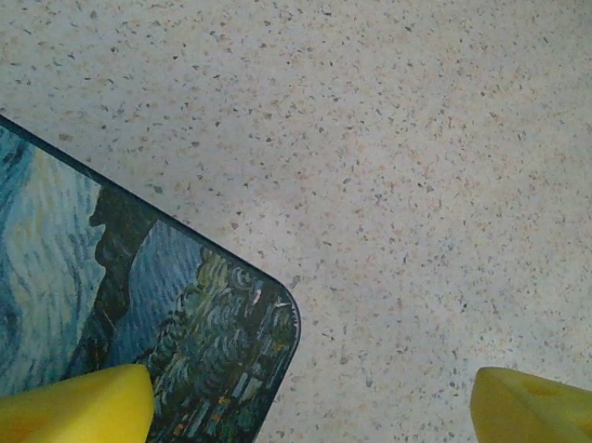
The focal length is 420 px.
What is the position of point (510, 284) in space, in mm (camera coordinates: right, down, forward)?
(130, 38, 250)

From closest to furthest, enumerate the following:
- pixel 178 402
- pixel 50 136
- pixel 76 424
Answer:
pixel 76 424 < pixel 178 402 < pixel 50 136

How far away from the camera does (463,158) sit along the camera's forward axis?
260 millimetres

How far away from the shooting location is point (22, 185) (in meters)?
0.10

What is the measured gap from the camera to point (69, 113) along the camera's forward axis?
0.586ft

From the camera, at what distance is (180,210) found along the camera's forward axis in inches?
7.34

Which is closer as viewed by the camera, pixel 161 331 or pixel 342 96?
pixel 161 331

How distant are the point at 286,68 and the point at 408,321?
148 millimetres

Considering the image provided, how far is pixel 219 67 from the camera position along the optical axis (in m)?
0.21

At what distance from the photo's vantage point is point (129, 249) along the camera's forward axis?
0.10 meters

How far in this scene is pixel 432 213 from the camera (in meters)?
0.24

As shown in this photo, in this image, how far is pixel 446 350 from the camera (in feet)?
0.72

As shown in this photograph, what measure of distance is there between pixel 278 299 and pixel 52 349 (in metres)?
0.05

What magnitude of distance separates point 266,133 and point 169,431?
0.487ft

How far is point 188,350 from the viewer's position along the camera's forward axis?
10.3cm

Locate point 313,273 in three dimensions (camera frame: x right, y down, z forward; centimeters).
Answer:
(0.8, 2.5, 20.3)

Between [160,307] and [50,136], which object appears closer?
[160,307]

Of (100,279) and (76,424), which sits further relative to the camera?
(100,279)

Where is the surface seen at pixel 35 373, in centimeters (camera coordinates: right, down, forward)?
(-5.6, 3.3, 9.0)

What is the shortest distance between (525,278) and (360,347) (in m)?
0.12

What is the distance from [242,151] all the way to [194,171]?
0.085ft

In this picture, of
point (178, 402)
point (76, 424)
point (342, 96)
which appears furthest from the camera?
point (342, 96)

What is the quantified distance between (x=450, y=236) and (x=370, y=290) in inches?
2.54
